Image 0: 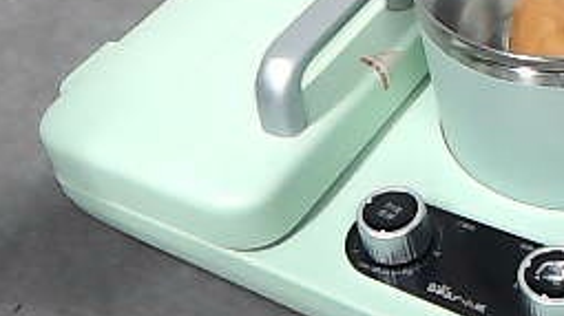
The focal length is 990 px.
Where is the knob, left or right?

right

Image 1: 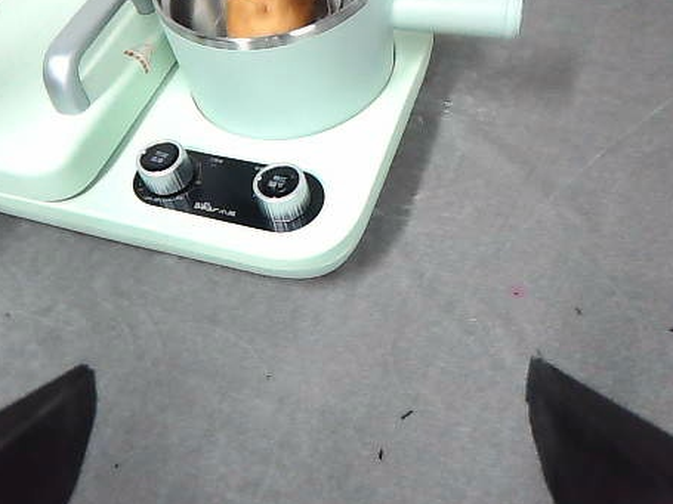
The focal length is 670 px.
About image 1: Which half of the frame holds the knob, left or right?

left

